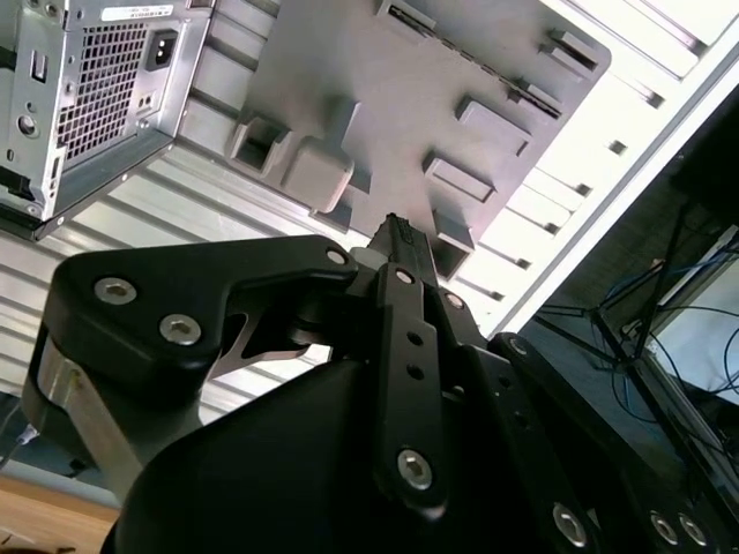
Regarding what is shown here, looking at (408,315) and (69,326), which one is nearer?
(69,326)

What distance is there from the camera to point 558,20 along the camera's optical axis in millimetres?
303

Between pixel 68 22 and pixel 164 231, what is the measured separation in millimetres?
251

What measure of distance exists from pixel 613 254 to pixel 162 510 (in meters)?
1.449

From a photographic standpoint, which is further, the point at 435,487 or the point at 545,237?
the point at 545,237

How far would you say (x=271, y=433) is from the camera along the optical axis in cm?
6.9

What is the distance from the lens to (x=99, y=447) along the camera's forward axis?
0.243 feet

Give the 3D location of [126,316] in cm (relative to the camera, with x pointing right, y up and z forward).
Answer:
(-3.9, -0.7, 7.4)

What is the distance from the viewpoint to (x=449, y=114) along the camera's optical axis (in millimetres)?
337

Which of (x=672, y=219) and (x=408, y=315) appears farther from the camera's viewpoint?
(x=672, y=219)

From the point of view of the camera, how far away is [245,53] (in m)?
0.327

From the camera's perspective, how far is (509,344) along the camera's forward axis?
0.393ft

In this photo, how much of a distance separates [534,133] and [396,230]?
0.231 m

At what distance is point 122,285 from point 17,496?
120.1 cm

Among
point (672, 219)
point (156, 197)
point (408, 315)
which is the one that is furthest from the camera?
point (672, 219)

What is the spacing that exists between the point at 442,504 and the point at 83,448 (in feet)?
0.220

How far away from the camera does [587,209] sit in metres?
0.379

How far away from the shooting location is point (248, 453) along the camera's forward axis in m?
0.064

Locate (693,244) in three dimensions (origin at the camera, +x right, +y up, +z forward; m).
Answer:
(0.827, 0.075, 1.151)

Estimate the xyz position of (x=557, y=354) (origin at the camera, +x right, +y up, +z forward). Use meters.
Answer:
(0.596, -0.257, 1.437)

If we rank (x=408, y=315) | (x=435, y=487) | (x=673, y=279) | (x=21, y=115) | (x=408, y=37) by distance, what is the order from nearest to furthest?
1. (x=435, y=487)
2. (x=408, y=315)
3. (x=21, y=115)
4. (x=408, y=37)
5. (x=673, y=279)

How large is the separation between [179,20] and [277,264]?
0.265 m

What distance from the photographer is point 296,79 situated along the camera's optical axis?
0.330 metres
